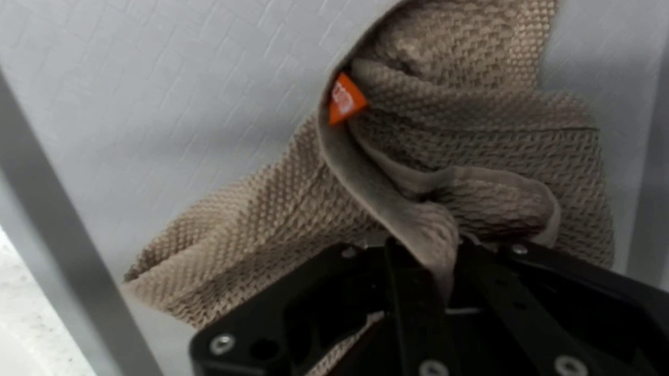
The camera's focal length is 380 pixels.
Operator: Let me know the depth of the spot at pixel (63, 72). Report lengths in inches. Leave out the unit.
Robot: 5.8
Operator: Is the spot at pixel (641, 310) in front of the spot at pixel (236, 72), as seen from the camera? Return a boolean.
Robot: True
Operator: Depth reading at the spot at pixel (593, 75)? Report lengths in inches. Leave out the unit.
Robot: 6.5
